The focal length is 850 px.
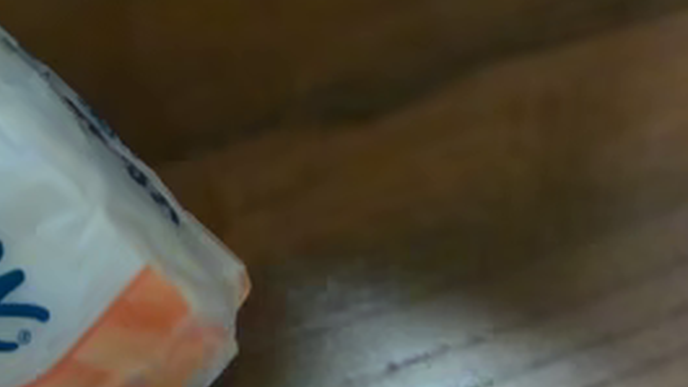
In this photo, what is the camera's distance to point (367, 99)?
0.09 metres

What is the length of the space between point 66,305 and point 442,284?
4.7 centimetres

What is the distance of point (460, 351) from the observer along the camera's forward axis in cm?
10.2

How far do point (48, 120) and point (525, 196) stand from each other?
54 mm

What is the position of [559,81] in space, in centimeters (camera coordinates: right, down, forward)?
(2.2, -1.2, 9.6)

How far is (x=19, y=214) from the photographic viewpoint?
0.07 m

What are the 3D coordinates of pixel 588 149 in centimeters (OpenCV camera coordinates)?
(2.5, -0.5, 9.8)

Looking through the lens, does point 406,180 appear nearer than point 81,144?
No

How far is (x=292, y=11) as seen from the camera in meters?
0.09

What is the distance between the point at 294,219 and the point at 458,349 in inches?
0.96

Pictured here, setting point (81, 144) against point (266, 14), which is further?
point (266, 14)

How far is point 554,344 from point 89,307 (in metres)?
0.06

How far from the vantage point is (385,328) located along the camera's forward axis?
100 millimetres

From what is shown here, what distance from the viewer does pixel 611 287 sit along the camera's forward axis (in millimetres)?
102

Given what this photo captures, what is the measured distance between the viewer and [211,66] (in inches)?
3.59

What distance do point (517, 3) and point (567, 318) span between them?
35mm

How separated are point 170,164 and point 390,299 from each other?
3.0 cm

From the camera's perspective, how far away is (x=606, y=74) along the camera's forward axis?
96 mm

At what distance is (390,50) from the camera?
0.09m

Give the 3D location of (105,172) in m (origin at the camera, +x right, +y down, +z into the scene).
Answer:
(-0.020, -0.002, 0.070)
